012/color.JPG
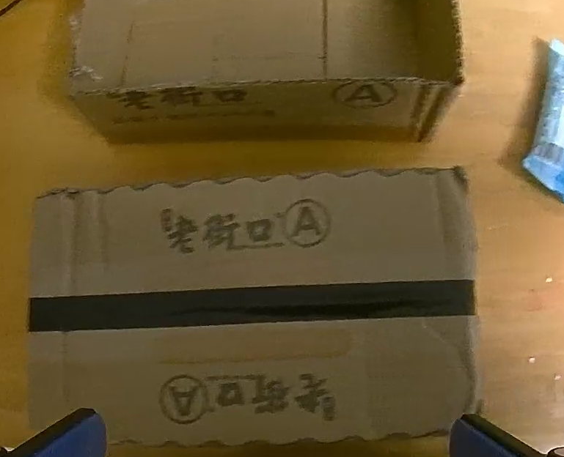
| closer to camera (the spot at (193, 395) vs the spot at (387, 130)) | the spot at (193, 395) |
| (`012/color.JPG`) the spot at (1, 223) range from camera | 350 mm |
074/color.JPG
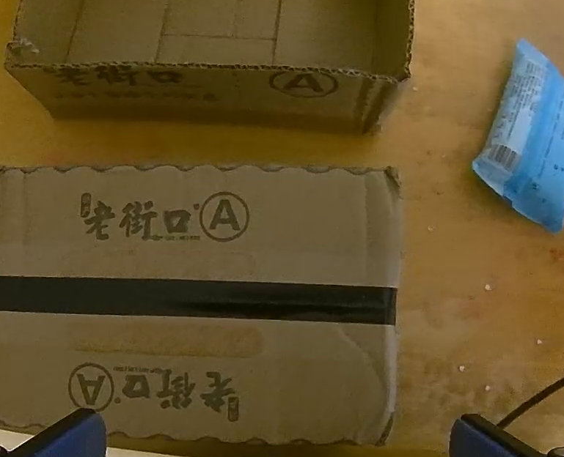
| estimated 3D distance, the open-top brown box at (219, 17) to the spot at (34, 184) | 177 mm |
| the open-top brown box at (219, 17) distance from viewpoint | 348 mm |
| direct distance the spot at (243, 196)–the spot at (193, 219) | 24 mm |
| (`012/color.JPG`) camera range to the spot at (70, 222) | 260 mm |
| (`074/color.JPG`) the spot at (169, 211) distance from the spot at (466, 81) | 226 mm |
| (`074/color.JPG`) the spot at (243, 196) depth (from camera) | 245 mm |
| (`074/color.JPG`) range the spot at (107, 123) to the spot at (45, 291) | 139 mm |
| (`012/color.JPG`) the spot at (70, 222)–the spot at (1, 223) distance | 128 mm |
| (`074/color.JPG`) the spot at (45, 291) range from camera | 234 mm |
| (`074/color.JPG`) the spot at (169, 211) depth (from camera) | 243 mm |
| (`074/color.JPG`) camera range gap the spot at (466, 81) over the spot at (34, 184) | 107 mm |
